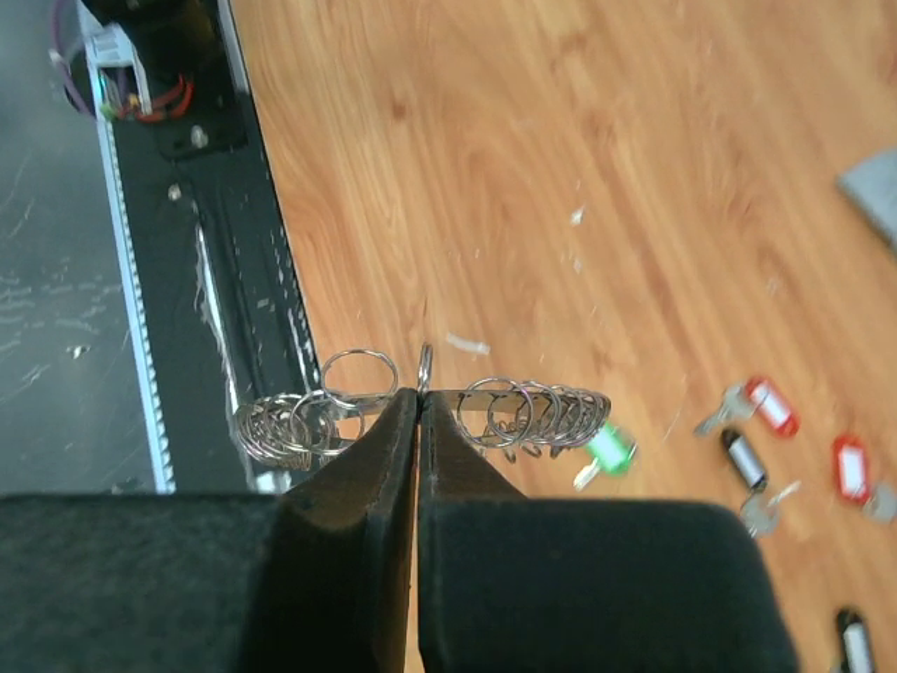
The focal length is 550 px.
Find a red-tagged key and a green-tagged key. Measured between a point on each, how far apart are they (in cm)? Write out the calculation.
Red-tagged key: at (774, 407), depth ≈ 39.6 cm
Green-tagged key: at (611, 447), depth ≈ 38.6 cm
Gap across the image ≈ 12.6 cm
Depth gap = 39.6 - 38.6 = 1.0 cm
Total distance = √(gap across the image² + depth gap²) = √(12.6² + 1.0²) = 12.6 cm
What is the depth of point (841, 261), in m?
0.426
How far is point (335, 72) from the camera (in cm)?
46.8
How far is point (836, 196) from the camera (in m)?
0.440
